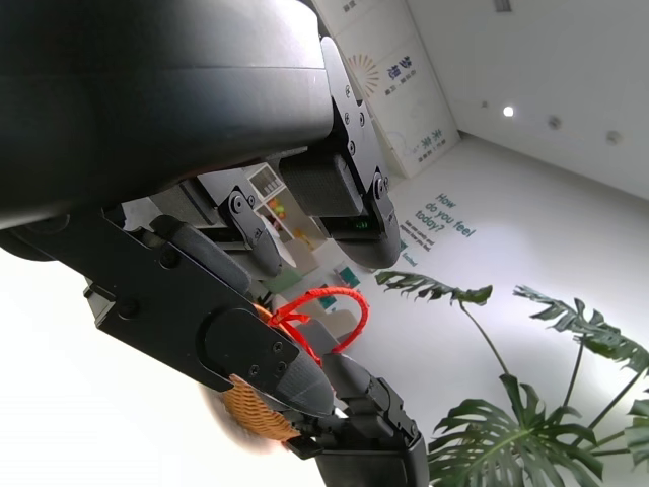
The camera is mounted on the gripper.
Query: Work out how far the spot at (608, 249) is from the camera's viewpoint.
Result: About 2.57 m from the camera.
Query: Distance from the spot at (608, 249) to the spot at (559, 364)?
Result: It's about 0.86 m.
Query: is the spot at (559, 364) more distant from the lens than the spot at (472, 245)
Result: no
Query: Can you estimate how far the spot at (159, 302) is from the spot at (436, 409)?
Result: Estimated: 2.77 m.
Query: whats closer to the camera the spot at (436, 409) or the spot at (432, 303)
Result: It looks like the spot at (436, 409) is nearer.
